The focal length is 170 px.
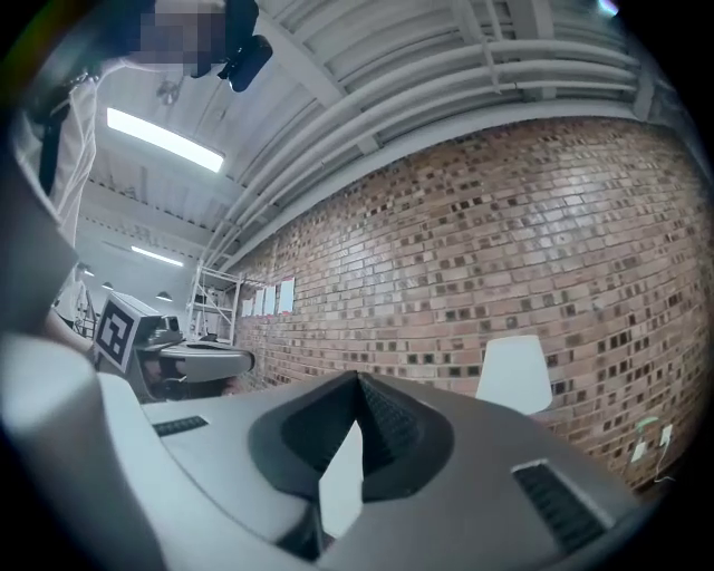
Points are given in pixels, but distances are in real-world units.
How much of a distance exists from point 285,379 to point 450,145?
2.03 meters

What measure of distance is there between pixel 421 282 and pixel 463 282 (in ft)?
0.63

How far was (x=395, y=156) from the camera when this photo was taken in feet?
3.45

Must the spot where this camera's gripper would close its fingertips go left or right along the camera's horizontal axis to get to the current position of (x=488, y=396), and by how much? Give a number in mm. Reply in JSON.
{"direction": "right", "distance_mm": 347}

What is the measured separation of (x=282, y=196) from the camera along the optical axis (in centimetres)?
182.7

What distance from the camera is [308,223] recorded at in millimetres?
1452

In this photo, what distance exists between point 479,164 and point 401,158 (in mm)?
541

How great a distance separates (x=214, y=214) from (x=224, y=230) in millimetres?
381

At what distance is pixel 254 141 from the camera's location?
123.6 cm

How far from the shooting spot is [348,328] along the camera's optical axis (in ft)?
3.08

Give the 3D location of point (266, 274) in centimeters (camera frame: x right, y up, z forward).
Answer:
(-98.0, 9.8, 169.7)

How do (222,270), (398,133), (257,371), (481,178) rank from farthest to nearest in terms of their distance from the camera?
(222,270) → (257,371) → (398,133) → (481,178)

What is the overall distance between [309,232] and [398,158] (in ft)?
3.04

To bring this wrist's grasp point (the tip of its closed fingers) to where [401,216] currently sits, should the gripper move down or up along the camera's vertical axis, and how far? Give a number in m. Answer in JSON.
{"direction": "up", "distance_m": 0.441}

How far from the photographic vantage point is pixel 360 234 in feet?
3.47

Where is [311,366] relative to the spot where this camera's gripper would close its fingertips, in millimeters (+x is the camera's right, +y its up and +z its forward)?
(-286, -491, 916)

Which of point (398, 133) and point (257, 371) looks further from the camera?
point (257, 371)

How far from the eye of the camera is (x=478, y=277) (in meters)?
0.63

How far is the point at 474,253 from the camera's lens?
0.65m

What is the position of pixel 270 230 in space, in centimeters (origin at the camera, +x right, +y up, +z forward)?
(-109.1, 68.3, 195.0)

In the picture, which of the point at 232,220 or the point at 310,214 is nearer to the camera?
the point at 310,214

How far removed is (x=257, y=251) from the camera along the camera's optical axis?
6.730 ft

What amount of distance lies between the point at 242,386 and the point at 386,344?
184.0 cm

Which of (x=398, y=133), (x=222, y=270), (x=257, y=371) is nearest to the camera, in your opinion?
(x=398, y=133)

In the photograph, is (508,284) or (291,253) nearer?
(508,284)

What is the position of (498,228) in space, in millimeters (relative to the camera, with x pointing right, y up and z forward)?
(639, 252, 605)

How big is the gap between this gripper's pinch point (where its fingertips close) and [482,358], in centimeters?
70.9
